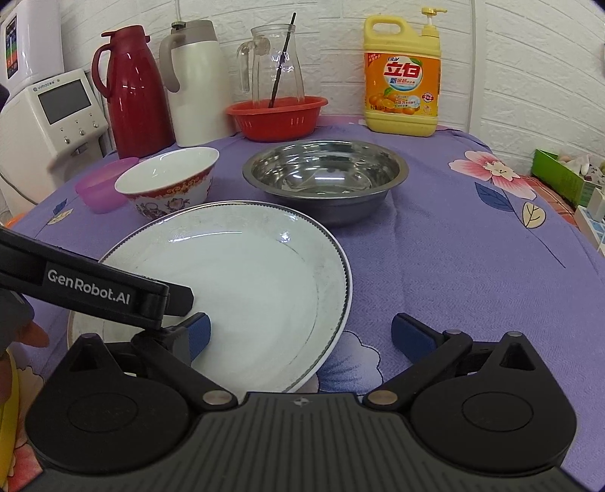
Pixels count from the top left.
1. Give the pixel coordinates of a yellow detergent bottle.
(403, 80)
2. Find the red thermos and give the pixel.
(132, 95)
3. Pixel (445, 96) vs pixel (475, 184): is the first one farther from the camera?
yes
4. At which pixel can you see the red basket, and how far away, in centimetres?
(278, 115), 41.5 centimetres
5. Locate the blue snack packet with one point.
blue snack packet not found
6. quick check: pixel (469, 236) or pixel (212, 116) closer to cam?
pixel (469, 236)
